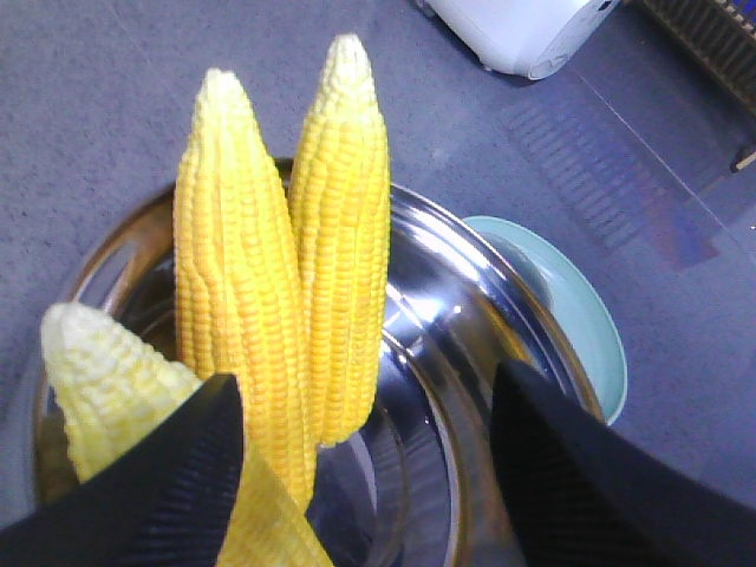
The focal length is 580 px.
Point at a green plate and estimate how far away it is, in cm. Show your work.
Pixel: (575, 306)
Opposite edges: (504, 219), (627, 392)
Size in the image = √((627 - 504)² + (392 - 219)²) = 212 px
Physical size ≈ 17.9 cm
Depth = focal length × physical size / size in the image = 580 × 17.9 / 212 = 49.0 cm
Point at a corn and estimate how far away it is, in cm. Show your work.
Pixel: (339, 194)
Opposite edges: (339, 37), (339, 441)
Size in the image = 441 - 37 = 404 px
Physical size ≈ 17.6 cm
Depth = focal length × physical size / size in the image = 580 × 17.6 / 404 = 25.3 cm
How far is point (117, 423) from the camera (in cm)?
15.1
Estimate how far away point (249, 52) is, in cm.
54.7
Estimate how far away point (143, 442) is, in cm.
8.8
